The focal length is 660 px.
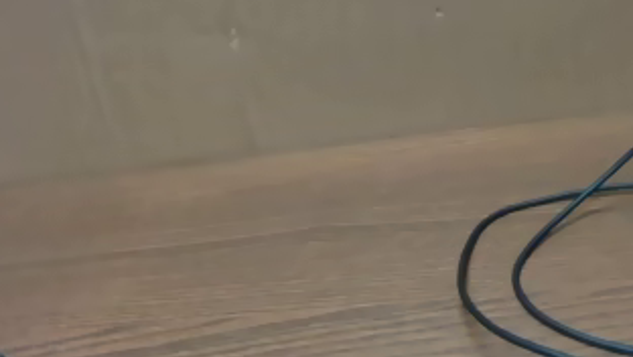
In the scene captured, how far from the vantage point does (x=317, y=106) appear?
0.643m

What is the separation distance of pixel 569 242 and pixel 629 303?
0.232ft

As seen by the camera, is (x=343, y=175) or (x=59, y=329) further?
(x=343, y=175)

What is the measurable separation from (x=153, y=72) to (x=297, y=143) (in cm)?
15.6

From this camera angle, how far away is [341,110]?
2.104ft

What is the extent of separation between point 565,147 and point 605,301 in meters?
0.211

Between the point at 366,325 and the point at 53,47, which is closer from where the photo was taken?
the point at 366,325

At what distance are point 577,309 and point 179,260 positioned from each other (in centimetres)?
29.2

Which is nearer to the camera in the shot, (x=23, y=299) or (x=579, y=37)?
(x=23, y=299)

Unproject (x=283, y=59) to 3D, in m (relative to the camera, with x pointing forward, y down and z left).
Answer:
(0.628, -0.113, 0.030)

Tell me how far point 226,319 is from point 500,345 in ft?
0.579

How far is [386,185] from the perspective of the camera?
557mm

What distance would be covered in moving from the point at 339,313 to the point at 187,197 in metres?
0.245

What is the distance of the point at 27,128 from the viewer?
699 mm

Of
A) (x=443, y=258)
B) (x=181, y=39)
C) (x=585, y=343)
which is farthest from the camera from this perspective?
(x=181, y=39)

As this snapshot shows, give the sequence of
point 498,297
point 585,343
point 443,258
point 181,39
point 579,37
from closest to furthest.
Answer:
point 585,343, point 498,297, point 443,258, point 579,37, point 181,39

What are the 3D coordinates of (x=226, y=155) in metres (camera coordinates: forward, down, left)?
(0.681, -0.024, 0.090)

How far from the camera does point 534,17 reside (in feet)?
1.883

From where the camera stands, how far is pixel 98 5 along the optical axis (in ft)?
2.074

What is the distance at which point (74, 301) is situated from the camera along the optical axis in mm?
492

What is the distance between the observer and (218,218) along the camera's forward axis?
22.27 inches

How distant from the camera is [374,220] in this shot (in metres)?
0.509

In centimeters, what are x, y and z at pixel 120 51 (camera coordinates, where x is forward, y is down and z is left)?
(64.9, -12.3, 18.8)
